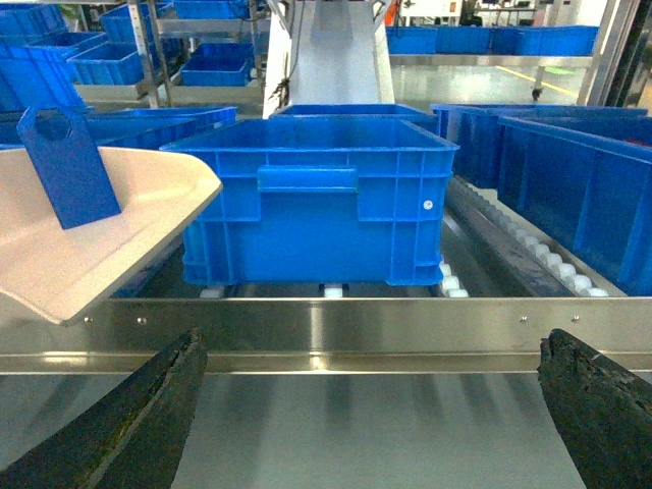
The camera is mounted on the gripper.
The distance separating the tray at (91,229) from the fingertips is 31 centimeters.
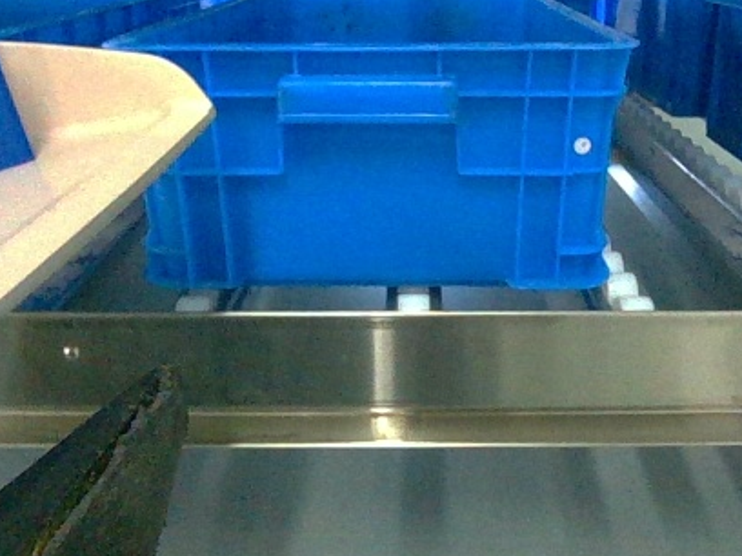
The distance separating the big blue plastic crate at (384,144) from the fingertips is 36 centimeters.
